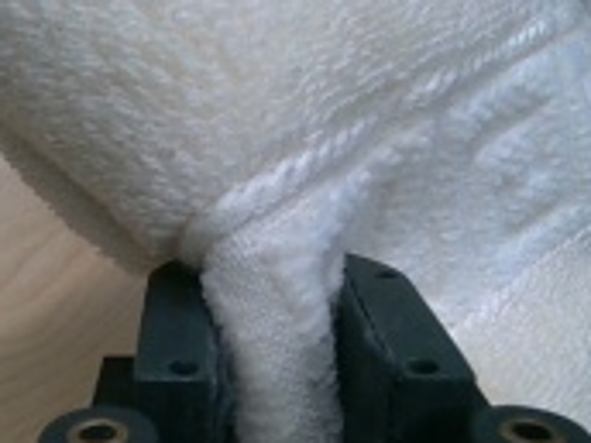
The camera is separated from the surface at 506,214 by 0.126 metres.
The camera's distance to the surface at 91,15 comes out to 0.081 metres.
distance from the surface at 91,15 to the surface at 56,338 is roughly 0.191 metres
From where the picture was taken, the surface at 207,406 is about 0.074 metres away.
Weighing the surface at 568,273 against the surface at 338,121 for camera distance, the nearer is the surface at 338,121.
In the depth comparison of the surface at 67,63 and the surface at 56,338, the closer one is the surface at 67,63.
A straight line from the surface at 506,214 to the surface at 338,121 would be 0.041 metres long.
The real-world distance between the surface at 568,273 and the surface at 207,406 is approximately 0.081 metres.
